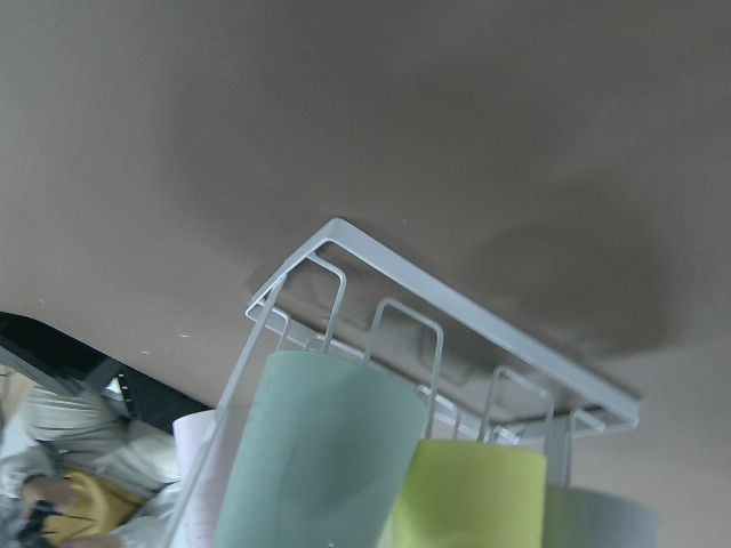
**Question:** Determine whether the point at (257, 486) is positioned at a distance of less than 50 centimetres from the camera. Yes or no?
**Answer:** Yes.

**Question:** Tell me the distance from the viewpoint to the point at (620, 218). I need it in cm. Answer in a sentence.
**Answer:** The distance between the camera and the point at (620, 218) comes out to 20.9 centimetres.

**Question:** what depth is the point at (260, 462) at
I need it in cm. Answer in a sentence.
**Answer:** The point at (260, 462) lies at roughly 19.9 centimetres from the camera.

**Question:** Say the depth of the point at (721, 445). I need it in cm. Answer in a sentence.
**Answer:** In this image, the depth of the point at (721, 445) is roughly 33.9 centimetres.

**Question:** Looking at this photo, would you say the point at (69, 289) is nearer to the camera than the point at (674, 87)? Yes or no?
**Answer:** No.

**Question:** Give the depth of the point at (141, 368) relative to the camera. I need it in cm. Answer in a sentence.
**Answer:** The image puts the point at (141, 368) at a depth of 59.3 centimetres.

